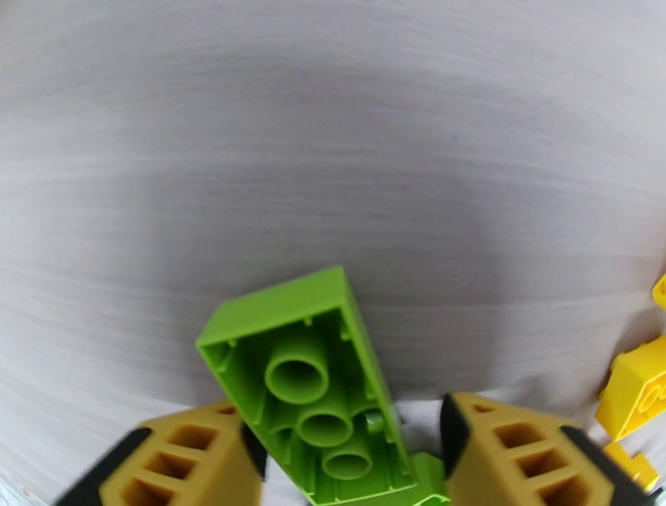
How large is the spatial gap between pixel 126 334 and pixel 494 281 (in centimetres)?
10.5

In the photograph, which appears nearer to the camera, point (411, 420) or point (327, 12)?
point (327, 12)

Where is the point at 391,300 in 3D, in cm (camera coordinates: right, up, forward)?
(1.3, -1.2, 8.6)

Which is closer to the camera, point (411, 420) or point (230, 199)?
point (230, 199)

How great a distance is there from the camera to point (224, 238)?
8.0cm

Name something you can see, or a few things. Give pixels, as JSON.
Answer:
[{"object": "long green brick", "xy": [312, 374]}]

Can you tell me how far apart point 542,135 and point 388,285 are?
0.057 m

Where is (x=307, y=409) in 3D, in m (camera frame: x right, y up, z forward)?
(-0.007, -0.034, 0.069)

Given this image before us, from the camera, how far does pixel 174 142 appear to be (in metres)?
0.073

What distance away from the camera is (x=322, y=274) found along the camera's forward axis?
0.077 m

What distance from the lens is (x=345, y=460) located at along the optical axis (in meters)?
0.081

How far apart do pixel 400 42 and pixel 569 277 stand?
3.17 inches

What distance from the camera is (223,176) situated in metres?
0.076

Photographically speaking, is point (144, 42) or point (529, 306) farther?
point (529, 306)

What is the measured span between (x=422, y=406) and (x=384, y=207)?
0.061 meters

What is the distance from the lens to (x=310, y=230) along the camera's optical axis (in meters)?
0.081

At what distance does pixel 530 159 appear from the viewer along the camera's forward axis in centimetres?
7.8

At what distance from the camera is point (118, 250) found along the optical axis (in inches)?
3.12
